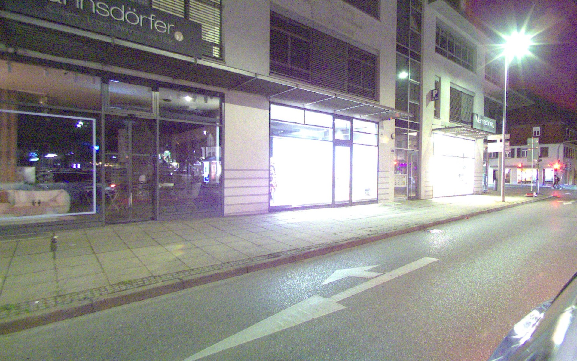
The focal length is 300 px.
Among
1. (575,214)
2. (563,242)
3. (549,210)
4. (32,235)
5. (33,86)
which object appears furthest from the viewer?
(549,210)

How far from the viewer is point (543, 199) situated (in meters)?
19.2

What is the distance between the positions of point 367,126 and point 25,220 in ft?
43.8

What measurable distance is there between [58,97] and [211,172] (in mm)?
5308

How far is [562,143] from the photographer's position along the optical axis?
40.3 m

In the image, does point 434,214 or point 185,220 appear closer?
point 185,220

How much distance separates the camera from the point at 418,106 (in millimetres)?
15966

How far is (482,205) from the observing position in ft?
43.2

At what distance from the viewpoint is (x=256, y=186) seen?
939 cm

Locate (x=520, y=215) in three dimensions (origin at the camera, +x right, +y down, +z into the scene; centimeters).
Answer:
(871, 135, 1099)

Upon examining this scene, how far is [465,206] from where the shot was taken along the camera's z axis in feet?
41.5

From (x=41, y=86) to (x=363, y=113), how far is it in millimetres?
10711

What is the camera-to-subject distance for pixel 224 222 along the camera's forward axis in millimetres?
7705

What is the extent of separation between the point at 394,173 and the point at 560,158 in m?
38.9

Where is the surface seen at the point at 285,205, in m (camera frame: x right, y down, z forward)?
(0.04, 0.93, 10.26)

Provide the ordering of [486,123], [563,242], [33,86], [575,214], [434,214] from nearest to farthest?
[563,242] → [33,86] → [434,214] → [575,214] → [486,123]

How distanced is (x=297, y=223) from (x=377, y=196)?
671 centimetres

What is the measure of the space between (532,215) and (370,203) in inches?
224

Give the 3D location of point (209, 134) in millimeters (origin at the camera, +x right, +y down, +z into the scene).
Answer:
(-2929, -1618, 11698)

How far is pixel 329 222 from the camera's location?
831 cm

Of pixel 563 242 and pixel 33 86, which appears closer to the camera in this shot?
pixel 563 242

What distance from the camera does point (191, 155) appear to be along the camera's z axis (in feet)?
42.3

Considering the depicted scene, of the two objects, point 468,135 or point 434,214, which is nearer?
point 434,214
